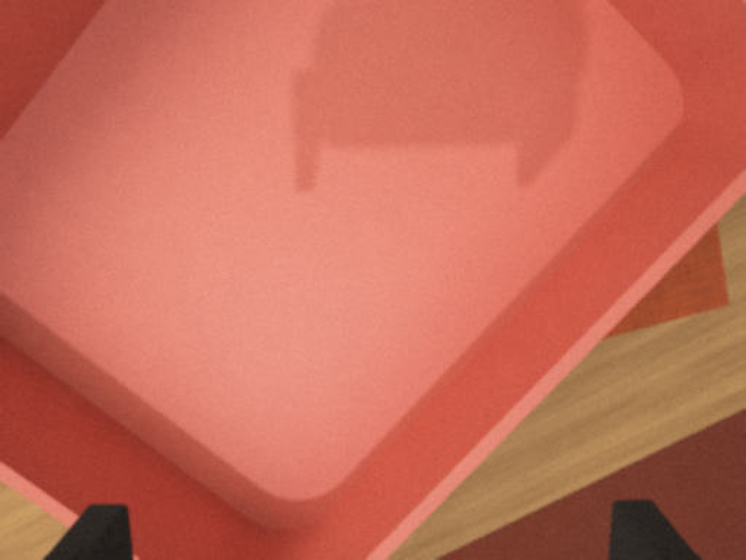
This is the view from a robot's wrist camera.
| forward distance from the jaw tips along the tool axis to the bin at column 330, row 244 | 17.3 centimeters |
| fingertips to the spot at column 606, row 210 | 21.2 centimeters |
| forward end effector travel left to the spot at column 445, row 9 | 17.5 centimeters |
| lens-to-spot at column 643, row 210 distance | 24.0 centimeters |
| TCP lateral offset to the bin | 2.0 centimeters to the left |
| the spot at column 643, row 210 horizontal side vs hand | right |
